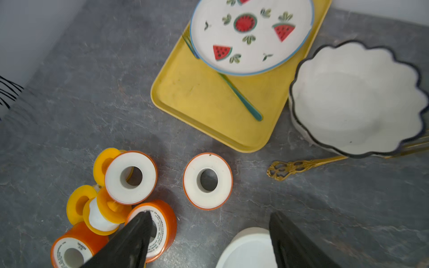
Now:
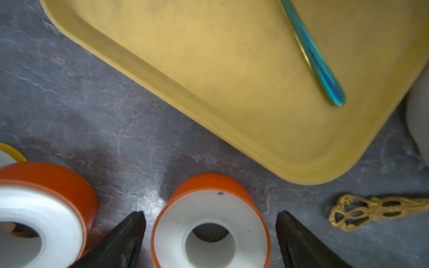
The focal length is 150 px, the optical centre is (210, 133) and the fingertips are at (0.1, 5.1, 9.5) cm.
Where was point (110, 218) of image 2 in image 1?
[163, 182]
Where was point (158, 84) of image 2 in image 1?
[187, 120]
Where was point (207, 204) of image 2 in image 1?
[205, 160]
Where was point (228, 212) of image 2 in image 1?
[213, 163]
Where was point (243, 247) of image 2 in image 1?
[221, 179]
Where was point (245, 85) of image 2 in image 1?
[221, 117]
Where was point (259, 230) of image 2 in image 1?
[227, 171]
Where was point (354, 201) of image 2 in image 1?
[280, 164]
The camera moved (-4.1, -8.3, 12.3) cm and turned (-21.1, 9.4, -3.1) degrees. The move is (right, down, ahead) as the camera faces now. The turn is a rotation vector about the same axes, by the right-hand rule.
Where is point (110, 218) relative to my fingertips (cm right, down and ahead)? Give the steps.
Same point in image 1: (163, 182)
Lens distortion: small
Without the rotation = (163, 182) rotated by (21.1, -9.4, 3.1) degrees = (136, 123)
Disparity in y = 123 - 218 = -95 px
Pixels from centre = 123 - 133 = -10 px
Depth = (focal length * move down - pixels from centre * move ahead) / disparity = (150 * (-8.3) - (-10) * 12.3) / (-95) = (-1245 - (-123)) / (-95) = -1122 / (-95) = 11.8 cm
Right of the camera: about -7.8 cm
Down from the camera: about 6.3 cm
From the fingertips = (right, down, depth) - fingertips = (-7.8, 6.3, 11.8) - (0.1, 5.1, 9.5) = (-7.9, 1.2, 2.3) cm
Between the fingers? no
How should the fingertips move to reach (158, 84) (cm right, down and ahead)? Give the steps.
Same point in image 1: (187, 120)
Lens distortion: small
Without the rotation = (187, 120) rotated by (21.1, -9.4, 3.1) degrees = (159, 55)
Disparity in y = 55 - 84 = -29 px
Pixels from centre = 55 - 133 = -78 px
Depth = (focal length * move down - pixels from centre * move ahead) / disparity = (150 * (-8.3) - (-78) * 12.3) / (-29) = (-1245 - (-959.4)) / (-29) = -285.6 / (-29) = 9.8 cm
Right of the camera: about -3.3 cm
Down from the camera: about -3.0 cm
From the fingertips = (right, down, depth) - fingertips = (-3.3, -3.0, 9.8) - (0.1, 5.1, 9.5) = (-3.4, -8.1, 0.3) cm
Between the fingers? no
